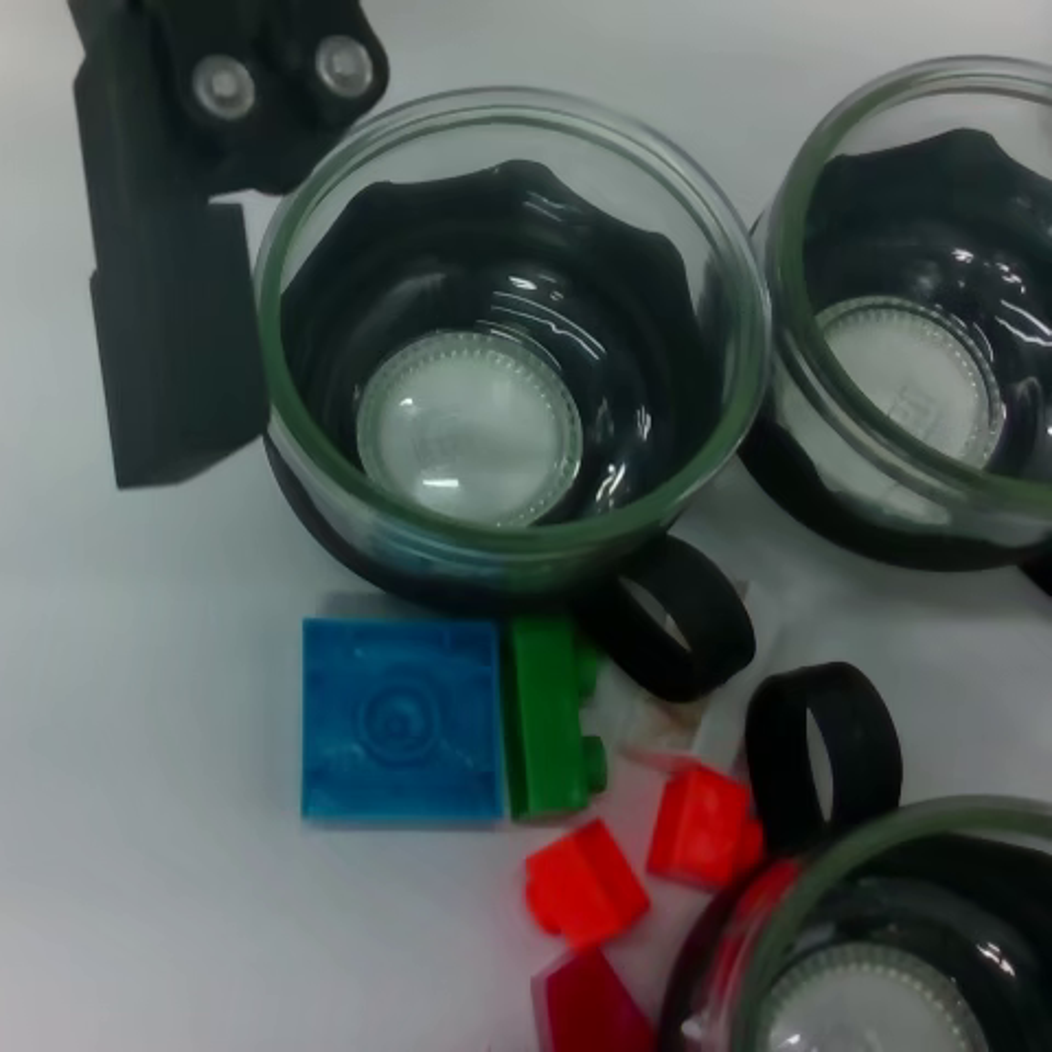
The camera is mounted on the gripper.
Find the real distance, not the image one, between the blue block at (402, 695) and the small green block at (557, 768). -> Just about 2.7cm.
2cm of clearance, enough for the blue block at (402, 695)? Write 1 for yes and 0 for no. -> 0
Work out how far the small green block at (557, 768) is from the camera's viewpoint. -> Roughly 21.0cm from the viewpoint.
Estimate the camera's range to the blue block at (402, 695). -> Around 21.5cm.
